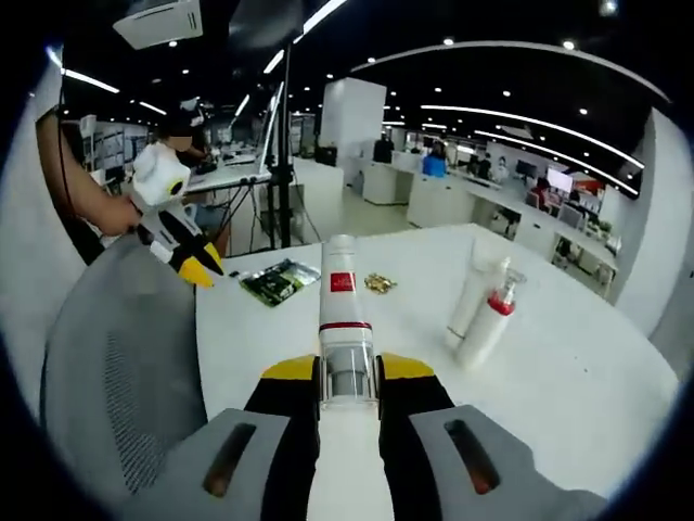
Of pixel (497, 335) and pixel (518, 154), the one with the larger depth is pixel (518, 154).
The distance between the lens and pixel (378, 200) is 3.82 m.
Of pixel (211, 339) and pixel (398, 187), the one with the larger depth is pixel (398, 187).
